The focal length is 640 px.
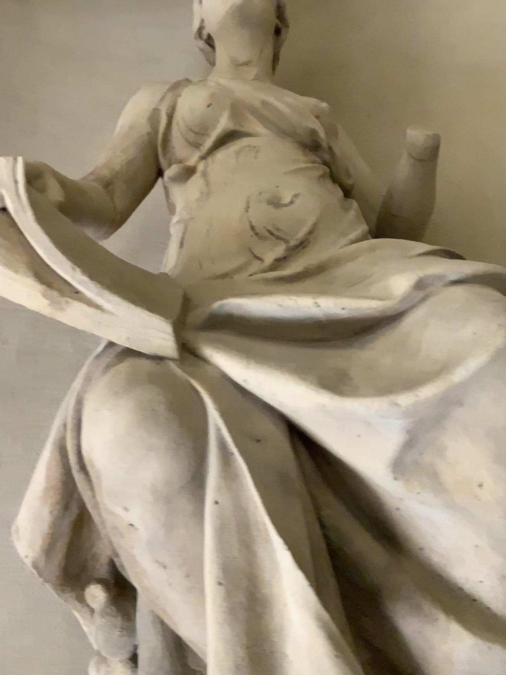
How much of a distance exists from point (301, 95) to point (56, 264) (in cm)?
146

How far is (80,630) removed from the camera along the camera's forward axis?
6.46 ft

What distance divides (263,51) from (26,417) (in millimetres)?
1590

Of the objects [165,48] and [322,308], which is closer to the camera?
[322,308]

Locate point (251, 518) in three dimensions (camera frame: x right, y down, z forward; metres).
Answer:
(0.00, 0.30, 1.04)

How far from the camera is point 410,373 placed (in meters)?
1.05

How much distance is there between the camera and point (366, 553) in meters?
1.08

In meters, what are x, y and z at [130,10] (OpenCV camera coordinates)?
(-0.61, -1.62, 3.14)

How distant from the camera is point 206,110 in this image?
200 cm

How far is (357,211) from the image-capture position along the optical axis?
1.93 m

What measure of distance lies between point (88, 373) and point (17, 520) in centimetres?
43

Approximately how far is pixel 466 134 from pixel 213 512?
2157mm

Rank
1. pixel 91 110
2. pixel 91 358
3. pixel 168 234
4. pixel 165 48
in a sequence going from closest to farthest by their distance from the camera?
pixel 91 358 < pixel 168 234 < pixel 91 110 < pixel 165 48

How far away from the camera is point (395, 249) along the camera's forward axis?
4.97ft

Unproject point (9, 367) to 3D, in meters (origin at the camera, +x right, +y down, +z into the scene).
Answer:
(-0.85, 0.10, 2.21)

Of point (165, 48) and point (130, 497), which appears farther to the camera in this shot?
point (165, 48)

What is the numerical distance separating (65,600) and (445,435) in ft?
3.11

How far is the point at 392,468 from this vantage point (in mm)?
1048

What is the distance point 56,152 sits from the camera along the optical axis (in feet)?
8.74

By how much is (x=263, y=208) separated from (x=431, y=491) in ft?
3.29

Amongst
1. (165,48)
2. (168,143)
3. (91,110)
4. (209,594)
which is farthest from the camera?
(165,48)

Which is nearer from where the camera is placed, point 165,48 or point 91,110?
point 91,110

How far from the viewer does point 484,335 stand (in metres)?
1.04
